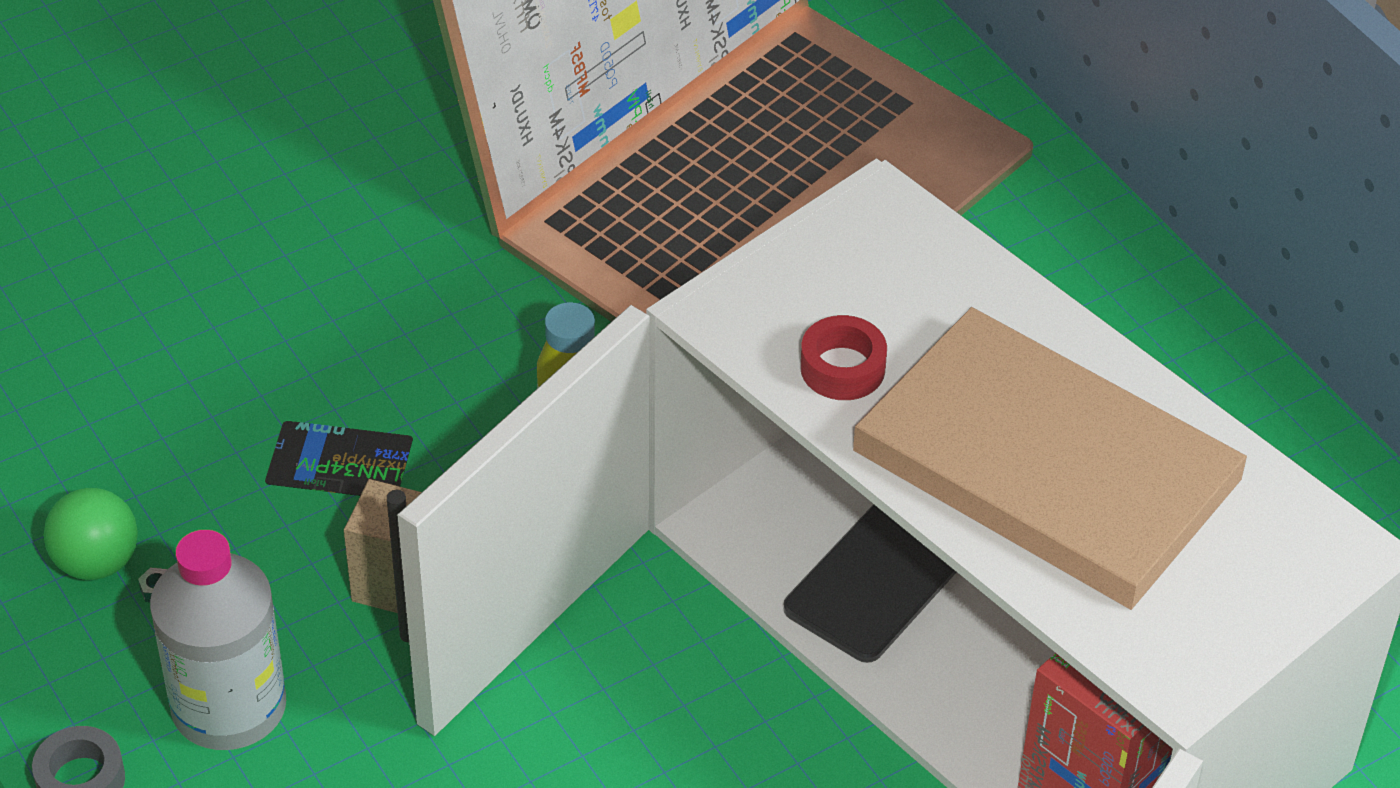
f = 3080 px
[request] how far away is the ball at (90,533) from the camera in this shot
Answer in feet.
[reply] 6.1 feet
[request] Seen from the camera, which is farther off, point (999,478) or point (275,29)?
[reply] point (275,29)
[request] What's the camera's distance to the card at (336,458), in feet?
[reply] 6.5 feet
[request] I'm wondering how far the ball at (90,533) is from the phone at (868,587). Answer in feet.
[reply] 1.6 feet
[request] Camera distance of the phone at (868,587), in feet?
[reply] 6.2 feet
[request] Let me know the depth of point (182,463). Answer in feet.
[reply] 6.5 feet
